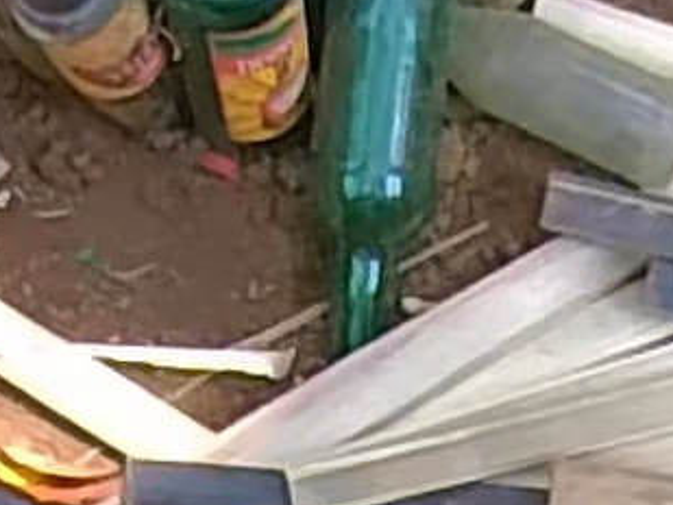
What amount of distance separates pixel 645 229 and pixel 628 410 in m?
0.101

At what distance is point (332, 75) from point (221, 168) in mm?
89

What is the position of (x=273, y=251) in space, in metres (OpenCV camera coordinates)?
(-0.036, -0.001, 0.860)

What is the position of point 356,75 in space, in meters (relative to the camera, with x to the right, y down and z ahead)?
(0.011, -0.097, 0.830)

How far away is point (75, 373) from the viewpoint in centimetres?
83.3

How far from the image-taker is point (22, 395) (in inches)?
33.00

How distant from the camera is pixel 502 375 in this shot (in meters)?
0.826

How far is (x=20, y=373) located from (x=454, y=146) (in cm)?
27.8

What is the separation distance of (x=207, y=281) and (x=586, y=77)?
0.242 metres

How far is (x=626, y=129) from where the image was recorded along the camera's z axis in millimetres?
861

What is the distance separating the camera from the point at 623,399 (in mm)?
817

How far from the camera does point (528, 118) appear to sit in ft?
2.885

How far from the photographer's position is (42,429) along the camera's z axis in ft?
2.732

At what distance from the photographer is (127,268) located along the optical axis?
869 mm

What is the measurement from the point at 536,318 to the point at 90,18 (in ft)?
0.979

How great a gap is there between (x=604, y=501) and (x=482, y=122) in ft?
0.783

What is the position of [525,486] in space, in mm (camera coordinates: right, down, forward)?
(97, 120, 782)

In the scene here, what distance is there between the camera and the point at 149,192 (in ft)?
2.888
